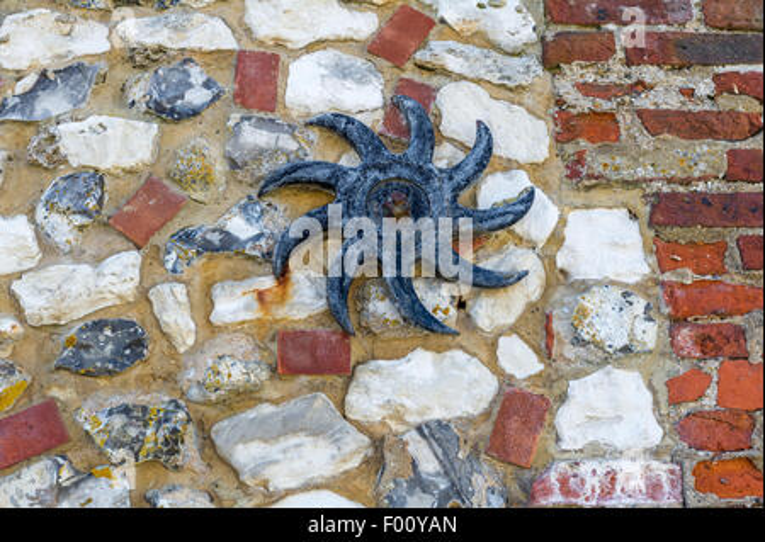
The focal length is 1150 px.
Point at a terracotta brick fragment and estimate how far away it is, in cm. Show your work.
Position in the image: (313, 352)
Edge pixels: (277, 350), (349, 354)
Apparent size = √((349 - 277)² + (354 - 350)²) = 72 px
Physical size ≈ 10.3 cm
Depth = focal length · physical size / apparent size = 1150 · 10.3 / 72 = 164.5 cm
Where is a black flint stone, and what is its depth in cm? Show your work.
Position in the image: (104, 347)
Edge pixels: (55, 362), (147, 337)
Apparent size = √((147 - 55)² + (362 - 337)²) = 95 px
Physical size ≈ 13.4 cm
Depth = focal length · physical size / apparent size = 1150 · 13.4 / 95 = 162.2 cm
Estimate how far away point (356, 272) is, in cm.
166.6
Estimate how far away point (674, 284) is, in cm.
175.0
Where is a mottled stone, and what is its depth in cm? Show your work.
Position in the image: (289, 444)
Edge pixels: (216, 444), (369, 442)
Apparent size = √((369 - 216)² + (444 - 442)²) = 153 px
Physical size ≈ 21.5 cm
Depth = focal length · physical size / apparent size = 1150 · 21.5 / 153 = 161.6 cm
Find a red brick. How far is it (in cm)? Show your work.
Position in the image: (609, 485)
Edge pixels: (532, 486), (682, 483)
Apparent size = √((682 - 532)² + (486 - 483)²) = 150 px
Physical size ≈ 21.6 cm
Depth = focal length · physical size / apparent size = 1150 · 21.6 / 150 = 165.6 cm
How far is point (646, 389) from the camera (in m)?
1.71
